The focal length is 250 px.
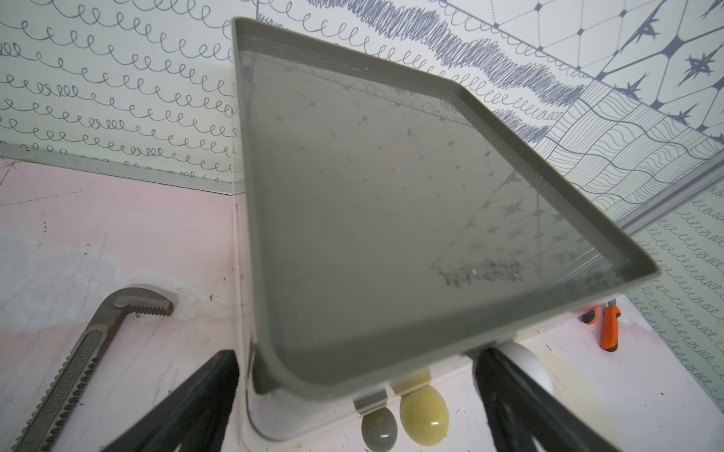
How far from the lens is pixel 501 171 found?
0.165 m

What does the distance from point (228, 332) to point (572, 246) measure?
0.271 meters

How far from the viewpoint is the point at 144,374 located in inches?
7.98

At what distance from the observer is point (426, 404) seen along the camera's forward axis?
5.77 inches

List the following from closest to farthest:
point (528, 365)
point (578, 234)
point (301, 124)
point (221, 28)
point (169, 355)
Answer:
point (528, 365), point (301, 124), point (578, 234), point (169, 355), point (221, 28)

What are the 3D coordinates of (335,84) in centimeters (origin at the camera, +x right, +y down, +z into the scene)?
(-1.4, -8.4, 16.7)

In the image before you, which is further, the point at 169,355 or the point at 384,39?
the point at 384,39

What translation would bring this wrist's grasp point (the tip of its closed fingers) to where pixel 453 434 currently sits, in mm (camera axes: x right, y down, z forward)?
(95, 148, 155)

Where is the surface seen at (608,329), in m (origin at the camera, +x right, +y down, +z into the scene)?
(0.408, 0.167, 0.412)

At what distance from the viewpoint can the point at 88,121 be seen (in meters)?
0.295

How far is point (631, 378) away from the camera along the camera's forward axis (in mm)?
380

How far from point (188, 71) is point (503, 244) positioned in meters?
0.333

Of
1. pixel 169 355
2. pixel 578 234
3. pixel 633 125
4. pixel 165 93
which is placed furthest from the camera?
pixel 633 125

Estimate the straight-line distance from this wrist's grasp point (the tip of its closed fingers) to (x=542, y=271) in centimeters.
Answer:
8.3

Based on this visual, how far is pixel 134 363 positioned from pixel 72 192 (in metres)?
0.200

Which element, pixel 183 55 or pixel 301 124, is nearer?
pixel 301 124

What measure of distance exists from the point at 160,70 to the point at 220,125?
0.239ft

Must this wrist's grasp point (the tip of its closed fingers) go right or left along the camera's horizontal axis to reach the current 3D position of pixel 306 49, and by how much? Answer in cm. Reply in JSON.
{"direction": "left", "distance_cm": 3.5}

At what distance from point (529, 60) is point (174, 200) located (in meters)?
0.458

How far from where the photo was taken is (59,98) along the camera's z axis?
0.275m

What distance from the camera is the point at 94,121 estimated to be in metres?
0.296

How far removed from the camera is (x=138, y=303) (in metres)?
0.219

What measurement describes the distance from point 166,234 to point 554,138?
21.34 inches

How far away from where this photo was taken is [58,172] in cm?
28.2

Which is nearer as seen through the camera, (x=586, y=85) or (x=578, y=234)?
(x=578, y=234)

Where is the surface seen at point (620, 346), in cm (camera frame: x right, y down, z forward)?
(43.2, 19.5, 41.6)

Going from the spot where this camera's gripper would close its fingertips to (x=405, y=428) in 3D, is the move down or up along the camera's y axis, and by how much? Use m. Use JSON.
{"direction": "down", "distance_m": 0.063}
